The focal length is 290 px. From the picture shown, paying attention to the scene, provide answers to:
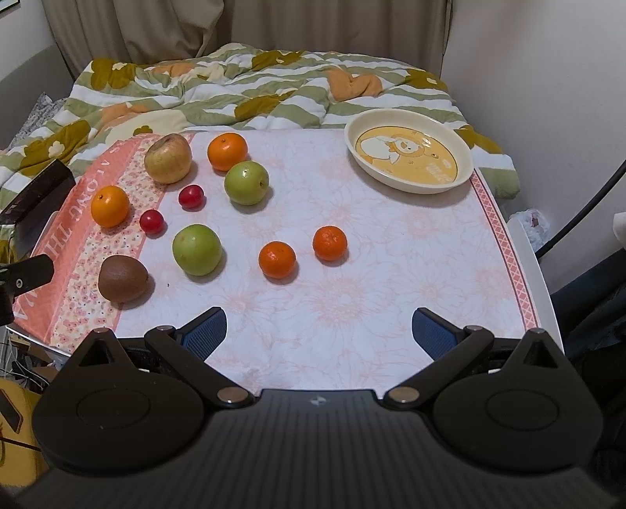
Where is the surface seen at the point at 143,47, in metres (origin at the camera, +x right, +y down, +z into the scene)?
(-0.884, -0.985, 1.045)

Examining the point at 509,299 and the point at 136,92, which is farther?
the point at 136,92

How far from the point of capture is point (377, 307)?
0.924 feet

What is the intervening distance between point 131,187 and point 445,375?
1.515 ft

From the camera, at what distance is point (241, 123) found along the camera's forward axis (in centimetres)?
81.5

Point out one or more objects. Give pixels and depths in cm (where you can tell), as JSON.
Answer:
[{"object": "cable", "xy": [591, 204]}, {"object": "cream dish", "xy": [409, 156], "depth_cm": 42.0}, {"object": "cloth-covered table", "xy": [352, 313], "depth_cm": 27.8}, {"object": "mandarins", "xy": [277, 259], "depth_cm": 28.1}, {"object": "wall", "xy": [540, 78], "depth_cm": 58.4}]

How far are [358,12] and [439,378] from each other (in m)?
1.580

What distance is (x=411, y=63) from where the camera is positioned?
4.394 feet

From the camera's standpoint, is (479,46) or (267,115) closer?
(267,115)

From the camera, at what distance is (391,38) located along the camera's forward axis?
1248 mm

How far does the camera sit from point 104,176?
0.388 m

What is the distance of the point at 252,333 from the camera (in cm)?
26.3

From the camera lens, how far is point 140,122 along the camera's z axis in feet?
2.462

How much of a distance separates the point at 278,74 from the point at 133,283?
1.016 meters

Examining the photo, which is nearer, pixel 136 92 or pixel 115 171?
pixel 115 171

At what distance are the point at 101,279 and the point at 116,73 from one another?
1.106 m

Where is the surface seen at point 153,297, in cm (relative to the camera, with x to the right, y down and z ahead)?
(-17.7, 6.1, 27.8)

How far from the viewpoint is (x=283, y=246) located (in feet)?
0.945
